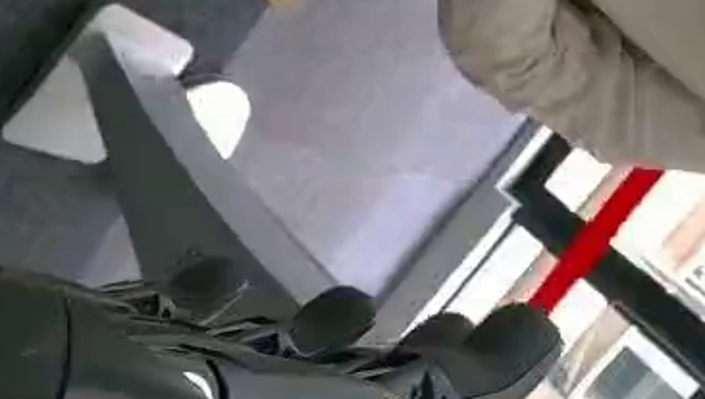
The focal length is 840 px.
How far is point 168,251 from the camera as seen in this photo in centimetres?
135.6

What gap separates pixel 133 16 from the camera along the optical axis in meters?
1.52

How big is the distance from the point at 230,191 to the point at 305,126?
91.1cm

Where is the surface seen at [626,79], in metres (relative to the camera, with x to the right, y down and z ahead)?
(0.307, -0.135, 0.933)

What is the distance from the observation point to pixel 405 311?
3.80 m

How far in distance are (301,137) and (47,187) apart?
2.574ft

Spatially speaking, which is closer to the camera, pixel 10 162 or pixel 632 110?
pixel 632 110

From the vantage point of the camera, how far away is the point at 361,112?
97.26 inches

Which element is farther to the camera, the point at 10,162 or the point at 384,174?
the point at 384,174

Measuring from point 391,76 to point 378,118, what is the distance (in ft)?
0.57

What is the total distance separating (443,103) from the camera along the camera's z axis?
9.284ft

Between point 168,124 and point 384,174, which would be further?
point 384,174

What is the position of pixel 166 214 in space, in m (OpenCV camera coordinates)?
(-0.304, 0.024, 1.361)

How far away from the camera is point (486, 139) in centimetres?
332.6

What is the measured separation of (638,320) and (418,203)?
0.98 meters

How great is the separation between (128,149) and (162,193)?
11.1cm

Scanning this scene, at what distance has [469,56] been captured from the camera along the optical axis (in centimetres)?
90.3

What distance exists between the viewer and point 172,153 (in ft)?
4.49

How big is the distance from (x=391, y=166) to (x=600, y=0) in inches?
77.81

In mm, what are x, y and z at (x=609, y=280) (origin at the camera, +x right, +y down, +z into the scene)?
(1033, 320, 3428)

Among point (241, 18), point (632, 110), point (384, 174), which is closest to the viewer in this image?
point (632, 110)

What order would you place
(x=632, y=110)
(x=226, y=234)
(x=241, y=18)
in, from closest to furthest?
(x=632, y=110), (x=226, y=234), (x=241, y=18)

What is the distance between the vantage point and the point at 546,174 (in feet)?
12.34
